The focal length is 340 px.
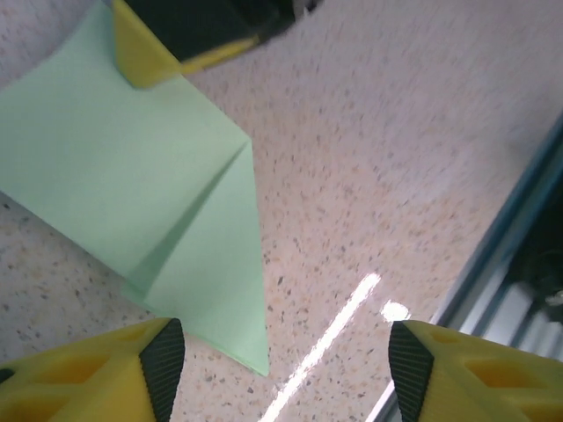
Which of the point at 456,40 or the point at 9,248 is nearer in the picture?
the point at 9,248

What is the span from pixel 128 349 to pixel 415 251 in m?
0.216

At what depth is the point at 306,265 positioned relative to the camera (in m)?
0.221

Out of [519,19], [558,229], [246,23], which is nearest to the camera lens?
[246,23]

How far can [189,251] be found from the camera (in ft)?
0.577

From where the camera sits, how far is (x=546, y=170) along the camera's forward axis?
0.983 feet

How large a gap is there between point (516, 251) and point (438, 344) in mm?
249

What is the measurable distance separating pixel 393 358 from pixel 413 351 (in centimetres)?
1.4

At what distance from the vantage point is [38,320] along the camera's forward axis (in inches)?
6.90

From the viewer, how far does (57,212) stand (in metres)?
0.159

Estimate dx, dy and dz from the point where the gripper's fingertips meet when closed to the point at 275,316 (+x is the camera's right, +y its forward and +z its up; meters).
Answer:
(-0.005, 0.116, -0.030)

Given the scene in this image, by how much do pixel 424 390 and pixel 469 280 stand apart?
0.212 metres

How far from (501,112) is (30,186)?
35.1 centimetres

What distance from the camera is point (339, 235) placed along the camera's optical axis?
0.232 m

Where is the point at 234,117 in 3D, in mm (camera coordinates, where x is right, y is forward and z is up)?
(-32, 230, 63)

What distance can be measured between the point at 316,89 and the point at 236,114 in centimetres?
6.5

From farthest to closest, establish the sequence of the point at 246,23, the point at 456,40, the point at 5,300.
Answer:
the point at 456,40, the point at 5,300, the point at 246,23

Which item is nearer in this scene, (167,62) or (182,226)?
(167,62)

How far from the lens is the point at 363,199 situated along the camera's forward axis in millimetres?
243

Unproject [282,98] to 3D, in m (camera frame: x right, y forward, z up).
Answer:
(0.001, 0.243, 0.079)

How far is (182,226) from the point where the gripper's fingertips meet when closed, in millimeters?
102

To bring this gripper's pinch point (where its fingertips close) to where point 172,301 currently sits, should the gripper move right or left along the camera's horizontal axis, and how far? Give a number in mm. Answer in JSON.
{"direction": "left", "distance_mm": 56}

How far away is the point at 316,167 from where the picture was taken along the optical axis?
238 millimetres

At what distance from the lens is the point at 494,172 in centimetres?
28.2

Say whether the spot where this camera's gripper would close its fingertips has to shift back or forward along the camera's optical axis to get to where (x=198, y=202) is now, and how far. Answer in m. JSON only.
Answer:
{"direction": "forward", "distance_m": 0.087}

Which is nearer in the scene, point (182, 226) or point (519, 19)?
point (182, 226)

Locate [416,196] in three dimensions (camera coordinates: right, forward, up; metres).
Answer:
(0.101, 0.256, 0.011)
